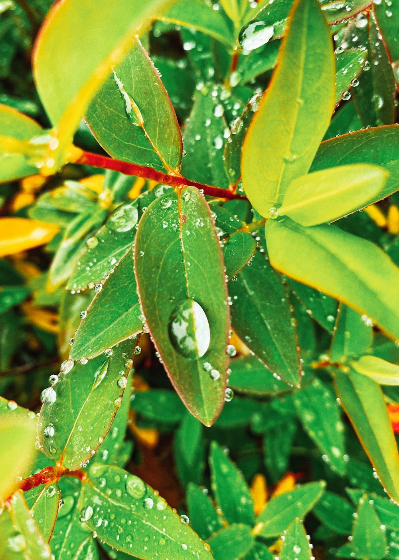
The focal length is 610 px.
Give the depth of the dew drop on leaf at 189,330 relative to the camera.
11.8cm
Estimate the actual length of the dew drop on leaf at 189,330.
1.2cm
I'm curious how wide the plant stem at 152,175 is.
0.2cm
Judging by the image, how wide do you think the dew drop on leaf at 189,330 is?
0.8cm
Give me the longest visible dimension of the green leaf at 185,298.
4.5cm
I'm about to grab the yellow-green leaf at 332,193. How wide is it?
0.9cm
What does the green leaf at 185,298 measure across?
1.7cm
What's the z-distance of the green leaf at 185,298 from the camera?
12.1cm
